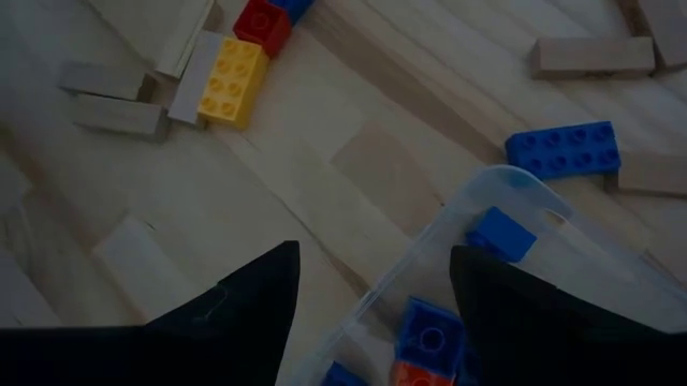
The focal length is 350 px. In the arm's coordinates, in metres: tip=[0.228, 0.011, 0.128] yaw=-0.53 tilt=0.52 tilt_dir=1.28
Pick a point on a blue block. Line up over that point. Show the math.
Blue block: at (571, 150)
Spot straight below the gripper: (387, 249)
Error right in the image ≈ 0.122 m
Error up in the image ≈ 0.065 m
Image right, in the arm's axes = (cos(yaw), sin(yaw)) = (cos(-0.53), sin(-0.53)) = (0.863, -0.506)
Image up, in the arm's axes = (-sin(yaw), cos(yaw)) = (0.506, 0.863)
Move = error right × image right + error up × image up = 0.122 × (0.863, -0.506) + 0.065 × (0.506, 0.863) = (0.138, -0.006) m
New position = tip + move = (0.228, 0.011) + (0.138, -0.006) = (0.366, 0.005) m
Length of the move = √(0.138² + (-0.006)²) = 0.138 m
Lined up before the move (within 0.02 m)? 0.138 ≥ 0.02, so no
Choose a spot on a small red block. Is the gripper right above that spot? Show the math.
Small red block: at (263, 25)
Spot straight below the gripper: (387, 249)
Error right in the image ≈ -0.091 m
Error up in the image ≈ 0.169 m
Image right, in the arm's axes = (cos(yaw), sin(yaw)) = (cos(-0.53), sin(-0.53)) = (0.863, -0.506)
Image up, in the arm's axes = (-sin(yaw), cos(yaw)) = (0.506, 0.863)
Move = error right × image right + error up × image up = -0.091 × (0.863, -0.506) + 0.169 × (0.506, 0.863) = (0.007, 0.192) m
New position = tip + move = (0.228, 0.011) + (0.007, 0.192) = (0.235, 0.203) m
Length of the move = √(0.007² + 0.192²) = 0.192 m
Lined up (within 0.02 m)? 0.192 ≥ 0.02, so no
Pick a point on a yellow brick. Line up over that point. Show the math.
Yellow brick: at (237, 75)
Spot straight below the gripper: (387, 249)
Error right in the image ≈ -0.109 m
Error up in the image ≈ 0.129 m
Image right, in the arm's axes = (cos(yaw), sin(yaw)) = (cos(-0.53), sin(-0.53)) = (0.863, -0.506)
Image up, in the arm's axes = (-sin(yaw), cos(yaw)) = (0.506, 0.863)
Move = error right × image right + error up × image up = -0.109 × (0.863, -0.506) + 0.129 × (0.506, 0.863) = (-0.029, 0.166) m
New position = tip + move = (0.228, 0.011) + (-0.029, 0.166) = (0.199, 0.177) m
Length of the move = √((-0.029)² + 0.166²) = 0.169 m
Lined up before the move (within 0.02 m)? 0.169 ≥ 0.02, so no
